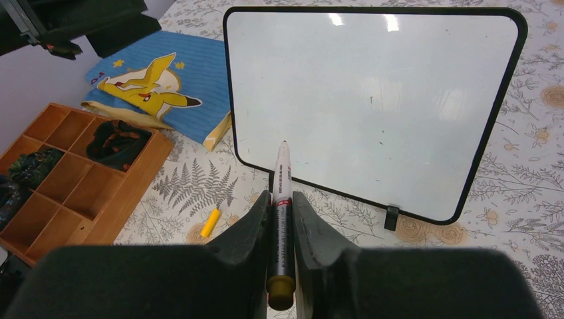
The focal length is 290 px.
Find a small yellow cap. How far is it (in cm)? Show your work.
Position in the image: (214, 216)
Endpoints: (203, 236), (218, 210)
Span in the image = sqrt((218 - 203)^2 + (236 - 210)^2) = 30 px
Actual span: about 4.2 cm
Distance from the camera = focal length * actual span / span in the image = 290 * 4.2 / 30 = 40.6 cm
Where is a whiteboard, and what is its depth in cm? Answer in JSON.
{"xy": [367, 86], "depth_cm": 29.1}
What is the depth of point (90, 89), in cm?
70.9
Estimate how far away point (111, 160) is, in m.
0.45
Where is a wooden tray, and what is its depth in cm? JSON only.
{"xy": [75, 212], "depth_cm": 44.6}
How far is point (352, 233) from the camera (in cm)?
36.3
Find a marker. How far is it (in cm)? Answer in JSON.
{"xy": [281, 272], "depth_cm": 9.3}
